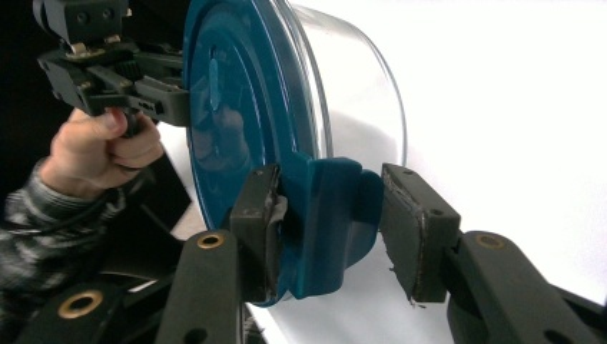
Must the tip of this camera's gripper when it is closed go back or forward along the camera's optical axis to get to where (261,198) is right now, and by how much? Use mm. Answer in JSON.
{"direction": "back", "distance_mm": 35}

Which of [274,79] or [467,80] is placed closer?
[274,79]

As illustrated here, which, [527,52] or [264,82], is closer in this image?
[264,82]

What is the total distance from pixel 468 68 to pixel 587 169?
0.273 feet

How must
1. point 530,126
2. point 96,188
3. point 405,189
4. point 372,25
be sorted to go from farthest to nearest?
point 96,188, point 372,25, point 530,126, point 405,189

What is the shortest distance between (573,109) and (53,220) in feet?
1.336

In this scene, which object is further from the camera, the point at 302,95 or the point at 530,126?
the point at 530,126

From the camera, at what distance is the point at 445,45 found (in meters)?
0.199

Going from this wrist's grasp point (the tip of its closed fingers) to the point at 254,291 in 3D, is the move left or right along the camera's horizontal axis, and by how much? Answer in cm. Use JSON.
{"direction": "left", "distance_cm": 2.0}

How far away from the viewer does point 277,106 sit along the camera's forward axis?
3.71 inches

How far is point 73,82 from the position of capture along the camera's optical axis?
0.196 m

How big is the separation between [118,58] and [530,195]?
0.275 meters

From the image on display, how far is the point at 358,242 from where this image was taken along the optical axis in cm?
10.2

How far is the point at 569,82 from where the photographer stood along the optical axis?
14.7 centimetres

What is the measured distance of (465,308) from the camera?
2.55 inches

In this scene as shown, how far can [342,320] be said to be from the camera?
16.9 centimetres

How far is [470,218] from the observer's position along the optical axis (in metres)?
0.152

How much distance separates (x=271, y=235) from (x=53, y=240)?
343 millimetres

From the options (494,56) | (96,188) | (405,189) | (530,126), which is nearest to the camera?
(405,189)

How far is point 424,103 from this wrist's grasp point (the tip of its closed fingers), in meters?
0.115

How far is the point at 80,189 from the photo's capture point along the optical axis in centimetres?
29.6

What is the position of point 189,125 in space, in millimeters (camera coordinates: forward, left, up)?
(203, 74, 30)

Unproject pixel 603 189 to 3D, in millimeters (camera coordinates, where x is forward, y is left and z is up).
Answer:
(124, -120, -7)

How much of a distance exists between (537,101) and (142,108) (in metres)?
0.222

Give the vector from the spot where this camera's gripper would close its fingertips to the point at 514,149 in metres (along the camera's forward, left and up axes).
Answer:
(0.038, -0.094, 0.017)

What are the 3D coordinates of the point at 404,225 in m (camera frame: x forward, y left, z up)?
(0.080, -0.026, -0.014)

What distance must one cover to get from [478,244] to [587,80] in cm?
13.3
